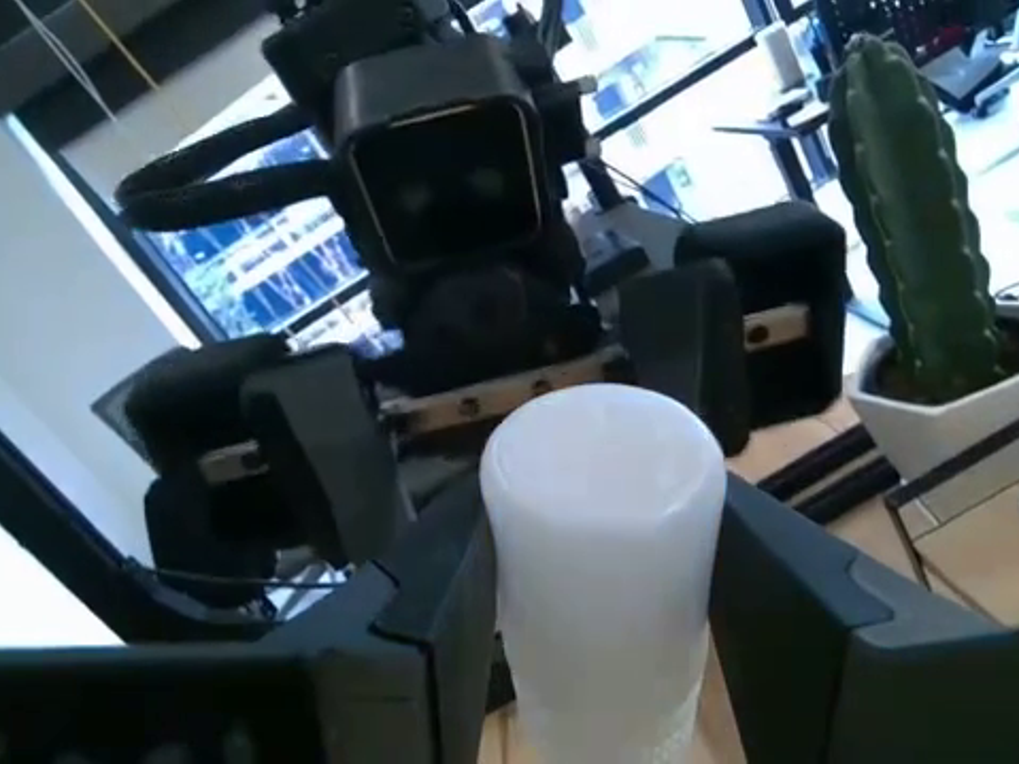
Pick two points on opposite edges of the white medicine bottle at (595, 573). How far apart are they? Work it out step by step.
True span ≈ 2.8 cm
Endpoints: (496, 573), (711, 573)
Span in the image = 711 - 496 = 215 px
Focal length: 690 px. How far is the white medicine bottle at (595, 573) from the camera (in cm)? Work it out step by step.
Distance = focal length × true span / span in the image = 690 × 2.8 / 215 = 9.0 cm
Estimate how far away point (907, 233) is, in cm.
43.7
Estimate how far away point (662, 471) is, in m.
0.088
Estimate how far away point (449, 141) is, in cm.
15.6
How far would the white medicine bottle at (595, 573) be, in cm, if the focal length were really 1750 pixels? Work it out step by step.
Distance = focal length × true span / span in the image = 1750 × 2.8 / 215 = 22.8 cm
